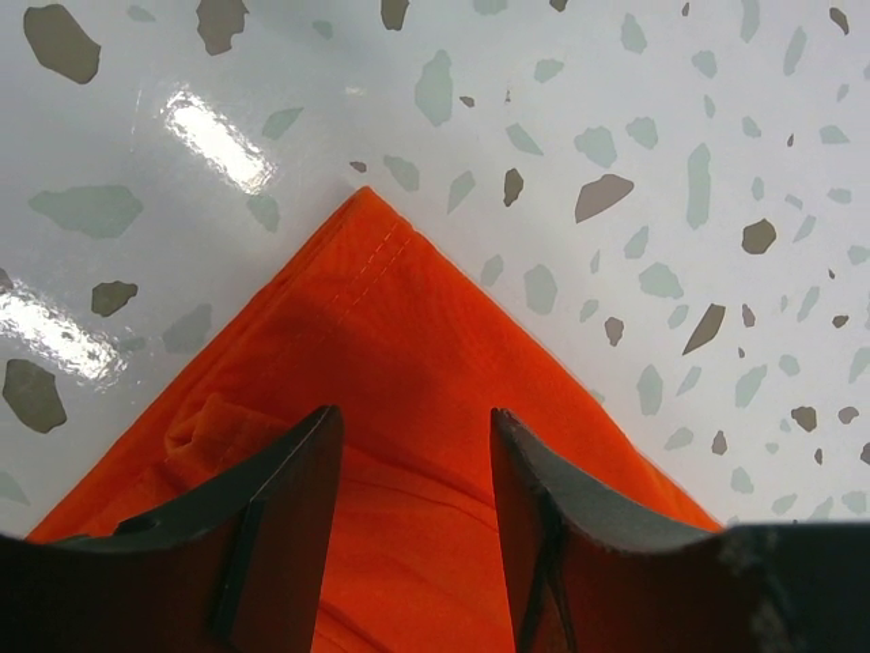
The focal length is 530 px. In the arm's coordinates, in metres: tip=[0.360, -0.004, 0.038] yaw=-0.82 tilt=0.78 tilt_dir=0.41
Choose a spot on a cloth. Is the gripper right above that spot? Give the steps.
Cloth: pixel (370, 327)
Going straight down, the gripper lands at: (394, 398)
Gap right in the picture ≈ -0.008 m
Gap up in the picture ≈ 0.024 m
Picture right, in the arm's axes = (cos(yaw), sin(yaw)) = (cos(-0.82), sin(-0.82)) = (0.682, -0.731)
Picture up, in the arm's axes = (-sin(yaw), cos(yaw)) = (0.731, 0.682)
Move = gap right · picture right + gap up · picture up = -0.008 · (0.682, -0.731) + 0.024 · (0.731, 0.682) = (0.012, 0.022) m
Target = tip + move = (0.360, -0.004) + (0.012, 0.022) = (0.372, 0.018) m
Length of the move = √(0.012² + 0.022²) = 0.025 m
Lined up (within 0.02 m)? 0.025 ≥ 0.02, so no
